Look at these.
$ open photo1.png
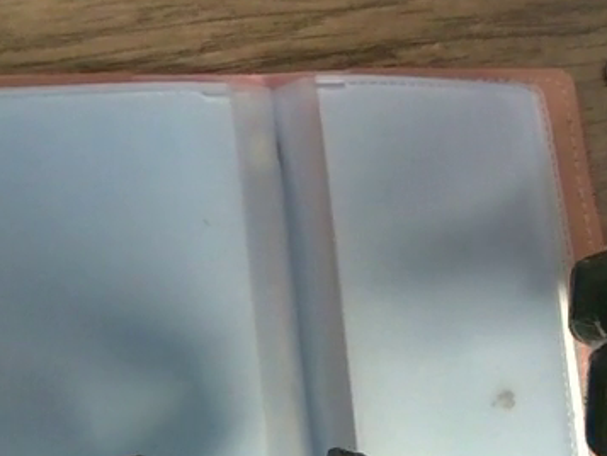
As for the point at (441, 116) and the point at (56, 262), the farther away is the point at (441, 116).
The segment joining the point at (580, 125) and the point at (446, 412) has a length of 3.1 inches.
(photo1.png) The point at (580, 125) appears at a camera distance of 6.4 inches.
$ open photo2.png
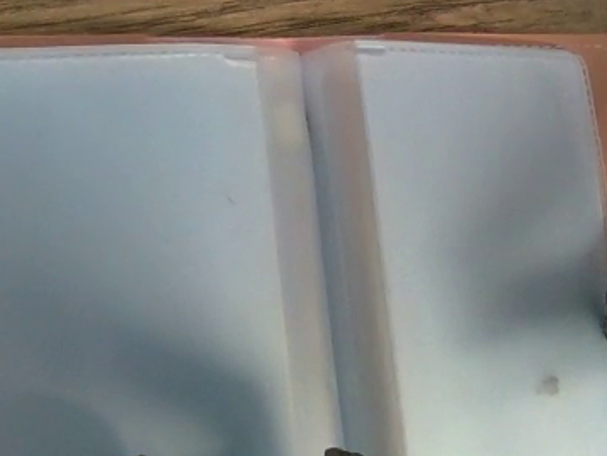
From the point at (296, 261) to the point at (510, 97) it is 2.0 inches.
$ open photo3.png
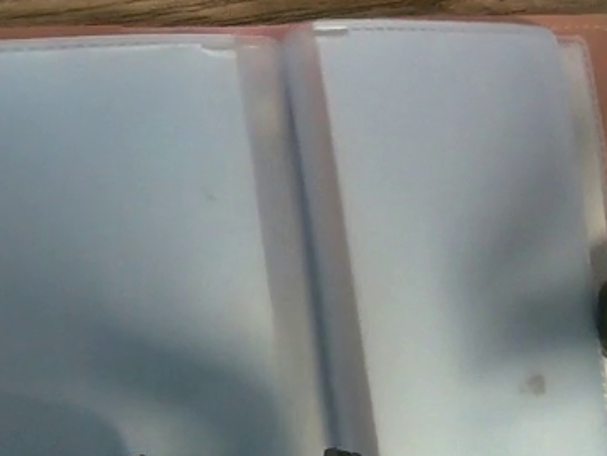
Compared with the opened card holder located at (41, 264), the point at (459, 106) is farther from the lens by 1.1 inches.
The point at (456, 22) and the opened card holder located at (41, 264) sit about 3.1 inches from each other.
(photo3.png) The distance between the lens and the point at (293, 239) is 4.1 inches.
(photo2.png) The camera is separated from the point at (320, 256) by 4.4 inches.
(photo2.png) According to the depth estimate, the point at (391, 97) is 4.5 inches from the camera.
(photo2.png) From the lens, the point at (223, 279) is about 4.0 inches away.
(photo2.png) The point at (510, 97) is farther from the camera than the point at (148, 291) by 1.2 inches.
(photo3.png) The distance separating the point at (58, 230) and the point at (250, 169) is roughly 1.2 inches.
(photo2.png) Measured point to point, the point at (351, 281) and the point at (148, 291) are 1.3 inches apart.
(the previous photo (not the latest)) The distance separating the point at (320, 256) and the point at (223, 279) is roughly 0.7 inches.
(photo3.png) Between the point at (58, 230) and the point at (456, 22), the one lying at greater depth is the point at (456, 22).
